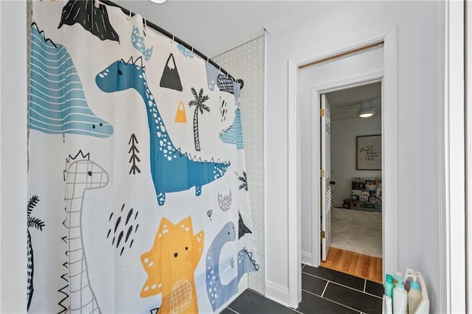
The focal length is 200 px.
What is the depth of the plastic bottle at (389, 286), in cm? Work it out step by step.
Opposite edges: (390, 274), (388, 296)
Actual size ≈ 12.2 cm
Apparent size = √((390 - 388)² + (296 - 274)²) = 22 px
Depth = focal length · actual size / apparent size = 200 · 12.2 / 22 = 110.9 cm
